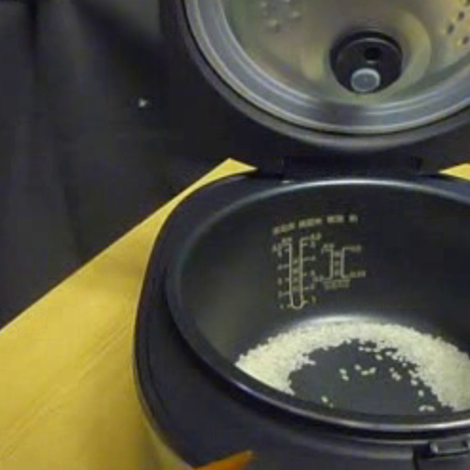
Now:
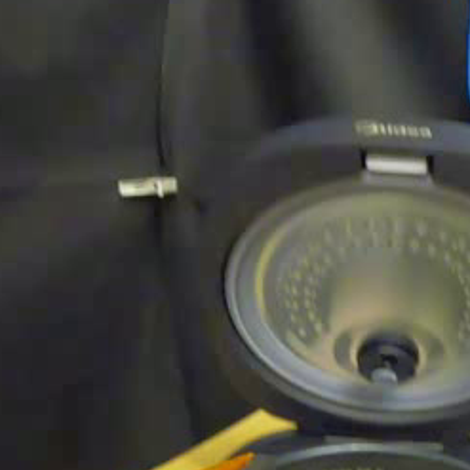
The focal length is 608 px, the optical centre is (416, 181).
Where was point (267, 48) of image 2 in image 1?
out of view
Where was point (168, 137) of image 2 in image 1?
out of view
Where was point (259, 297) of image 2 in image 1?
out of view
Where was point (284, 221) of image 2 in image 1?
out of view
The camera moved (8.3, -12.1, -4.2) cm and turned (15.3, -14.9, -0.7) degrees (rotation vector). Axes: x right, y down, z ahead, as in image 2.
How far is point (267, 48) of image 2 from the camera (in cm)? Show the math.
Match in image 1: out of view, so can't triangulate
Depth by eye: about 97.2 cm
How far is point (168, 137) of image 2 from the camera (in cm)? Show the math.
Match in image 1: out of view, so can't triangulate
Depth by eye: about 98.4 cm
